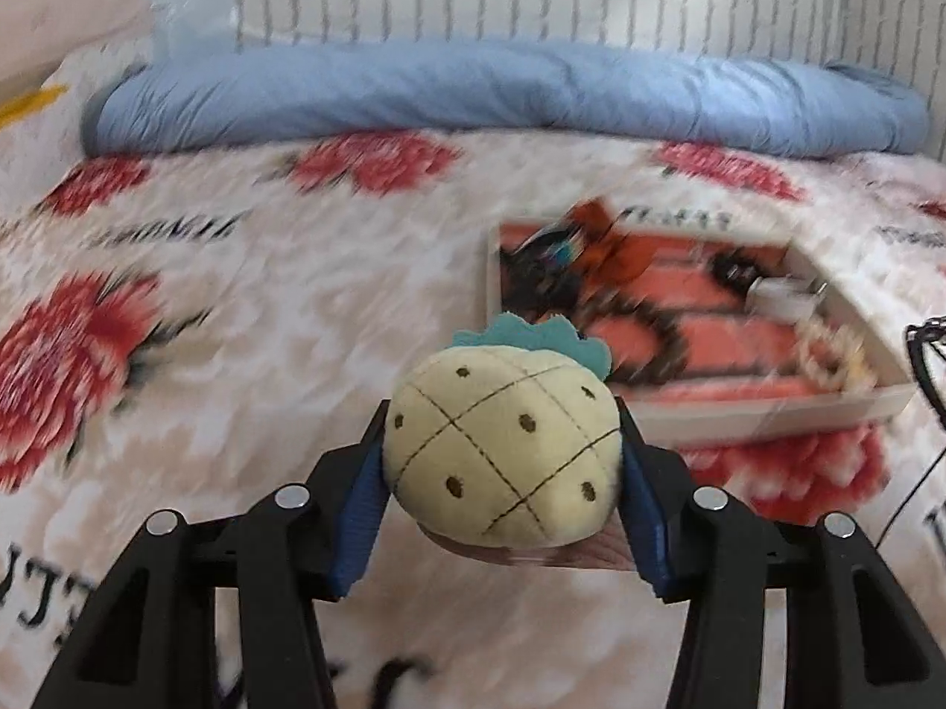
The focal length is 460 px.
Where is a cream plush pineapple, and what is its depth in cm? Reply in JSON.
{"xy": [501, 435], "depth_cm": 9.1}
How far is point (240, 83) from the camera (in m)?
0.68
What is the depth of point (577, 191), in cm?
56.1
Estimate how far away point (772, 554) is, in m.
0.06
